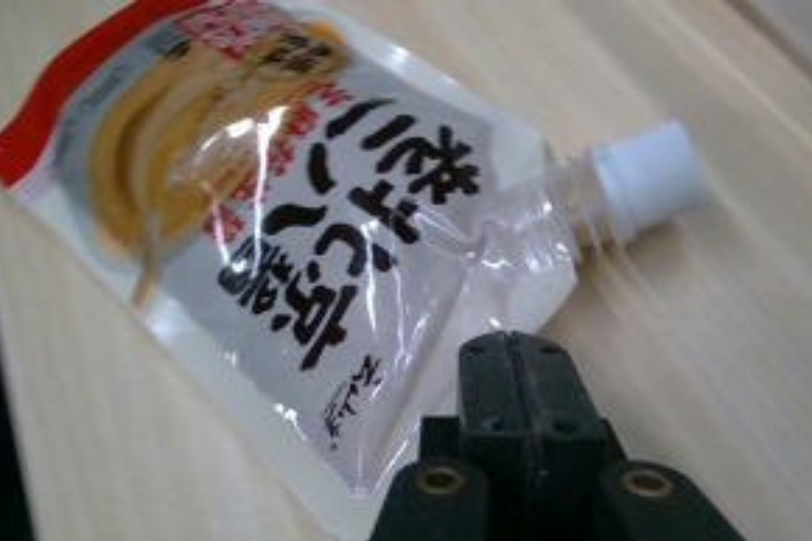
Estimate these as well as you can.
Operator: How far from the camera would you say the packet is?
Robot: 136 millimetres.
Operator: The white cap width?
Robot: 18 millimetres.
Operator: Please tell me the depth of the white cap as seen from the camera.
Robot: 119 millimetres.
